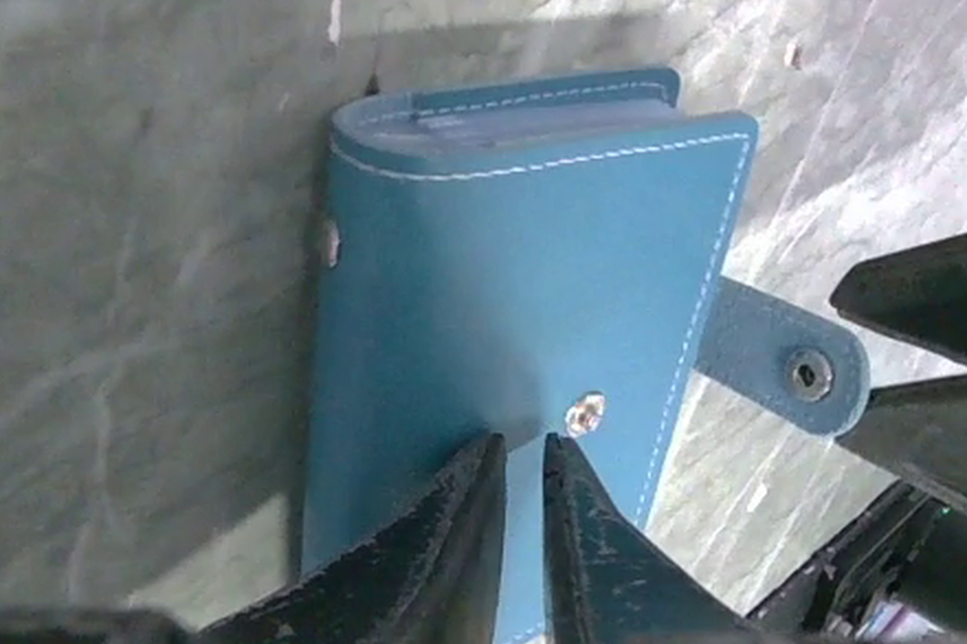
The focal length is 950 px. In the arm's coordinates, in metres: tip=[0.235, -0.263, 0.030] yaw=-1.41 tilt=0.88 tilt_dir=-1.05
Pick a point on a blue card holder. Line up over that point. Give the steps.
Blue card holder: pixel (535, 196)
Spot straight below the gripper: (426, 394)
Offset right in the picture: about 0.004 m
Offset up in the picture: about 0.044 m
Picture right, in the arm's axes = (cos(yaw), sin(yaw)) = (cos(-1.41), sin(-1.41)) = (0.160, -0.987)
Picture up, in the arm's axes = (-sin(yaw), cos(yaw)) = (0.987, 0.160)
Move = offset right * picture right + offset up * picture up = 0.004 * (0.160, -0.987) + 0.044 * (0.987, 0.160) = (0.044, 0.003) m
Target = tip + move = (0.235, -0.263) + (0.044, 0.003) = (0.279, -0.260) m
Length of the move = sqrt(0.044^2 + 0.003^2) = 0.044 m
Already lined up (within 0.02 m)? 0.044 >= 0.02, so no
